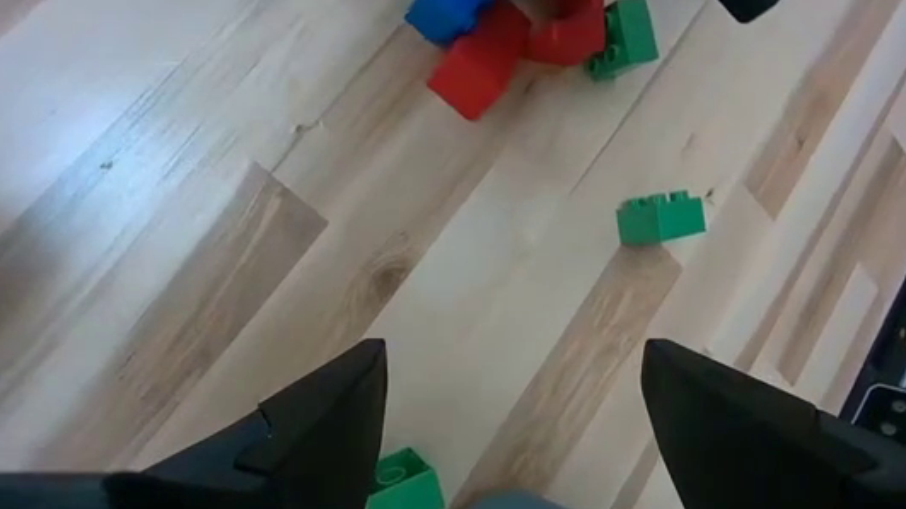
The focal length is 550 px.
If the robot picked up the green brick at pixel (630,50) and carried it over to the green block at pixel (661,217), would it move up or down in the image?
Answer:
down
To sit in the horizontal centre of the image, should the green block at pixel (661,217) move right or left?
Answer:
left
Is the measured width of the green block at pixel (661,217) below 5.4 cm?
Answer:
yes
